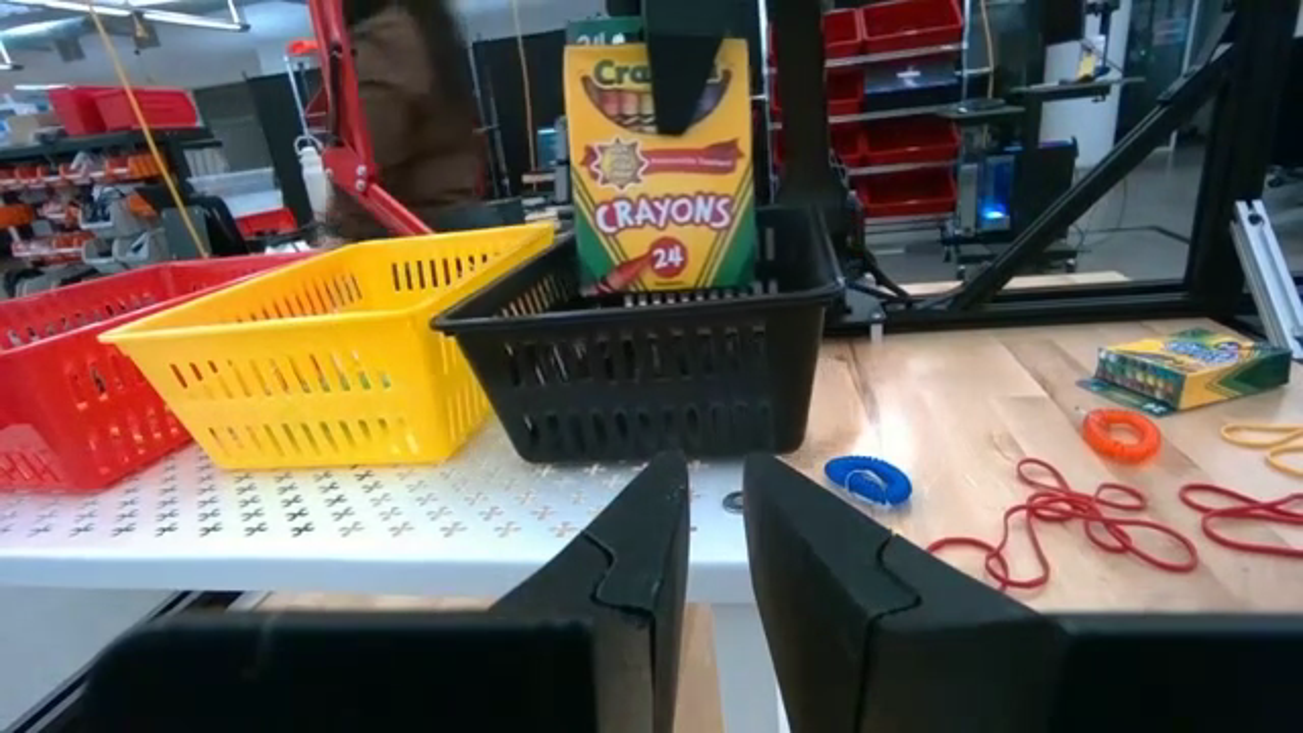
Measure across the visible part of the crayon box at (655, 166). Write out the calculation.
Physical size ~ 7.0 cm
Opposite edges: (572, 170), (751, 162)
Size in the image = sqrt((751 - 572)**2 + (170 - 162)**2) = 179 px
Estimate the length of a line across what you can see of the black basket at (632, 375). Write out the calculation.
Physical size ~ 10.0 cm
Opposite edges: (477, 376), (823, 323)
Size in the image = sqrt((823 - 477)**2 + (376 - 323)**2) = 350 px
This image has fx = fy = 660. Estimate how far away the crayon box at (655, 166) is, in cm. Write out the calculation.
Distance = focal length * physical size / size in the image = 660 * 7.0 / 179 = 25.8 cm
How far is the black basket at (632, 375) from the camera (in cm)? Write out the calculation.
Distance = focal length * physical size / size in the image = 660 * 10.0 / 350 = 18.9 cm
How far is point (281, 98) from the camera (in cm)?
433.5
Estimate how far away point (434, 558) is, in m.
0.17
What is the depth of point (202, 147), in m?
2.47
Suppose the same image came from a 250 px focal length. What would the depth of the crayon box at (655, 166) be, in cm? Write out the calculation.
Distance = focal length * physical size / size in the image = 250 * 7.0 / 179 = 9.8 cm
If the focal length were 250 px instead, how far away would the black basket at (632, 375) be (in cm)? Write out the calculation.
Distance = focal length * physical size / size in the image = 250 * 10.0 / 350 = 7.1 cm
